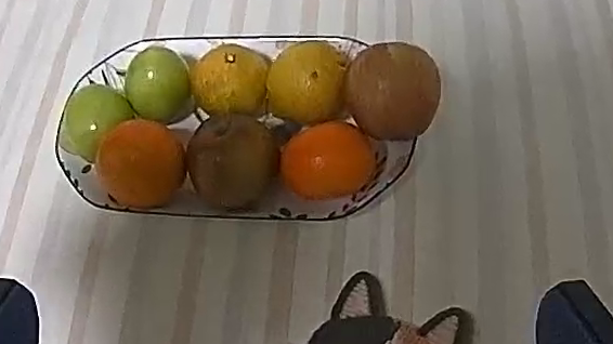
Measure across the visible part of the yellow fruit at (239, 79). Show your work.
Real size ≈ 5.5 cm
Edges: (192, 79), (266, 79)
Size in the image = 266 − 192 = 74 px
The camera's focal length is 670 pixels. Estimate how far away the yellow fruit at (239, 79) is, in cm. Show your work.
Depth = focal length × real size / size in the image = 670 × 5.5 / 74 = 49.8 cm
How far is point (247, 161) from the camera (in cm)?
43.9
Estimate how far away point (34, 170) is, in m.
0.528
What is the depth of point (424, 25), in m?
0.557
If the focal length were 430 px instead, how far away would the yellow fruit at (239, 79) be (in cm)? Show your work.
Depth = focal length × real size / size in the image = 430 × 5.5 / 74 = 32.0 cm
